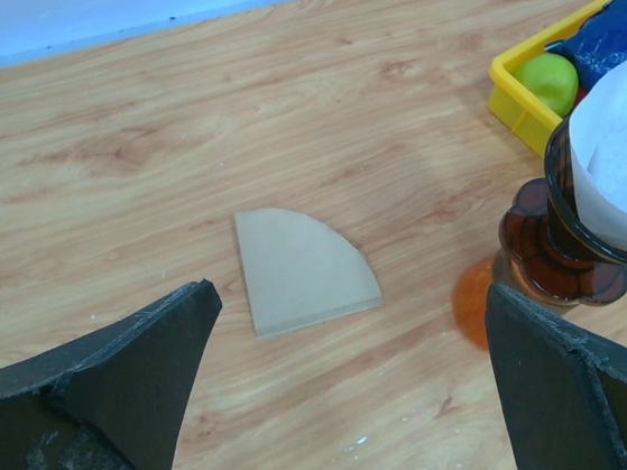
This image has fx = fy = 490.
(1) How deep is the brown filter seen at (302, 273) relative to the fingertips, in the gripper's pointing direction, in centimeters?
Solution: 16.4 centimetres.
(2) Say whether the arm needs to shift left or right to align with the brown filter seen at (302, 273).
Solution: Left.
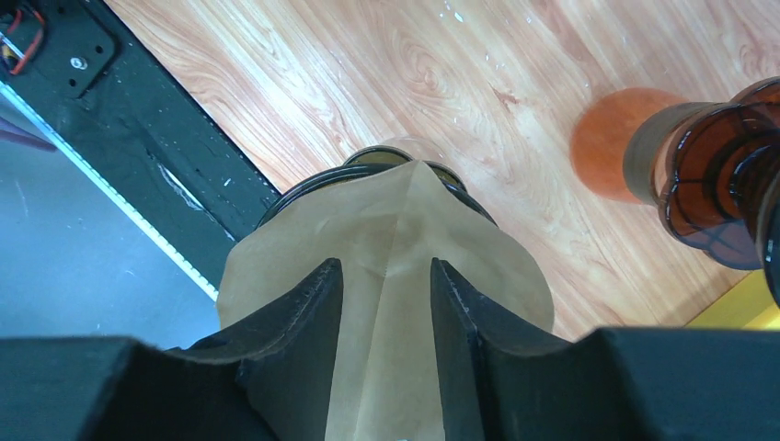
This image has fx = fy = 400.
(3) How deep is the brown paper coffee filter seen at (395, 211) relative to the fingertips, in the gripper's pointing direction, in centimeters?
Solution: 1.1 centimetres.
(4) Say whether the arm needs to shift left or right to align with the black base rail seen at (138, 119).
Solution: Left.
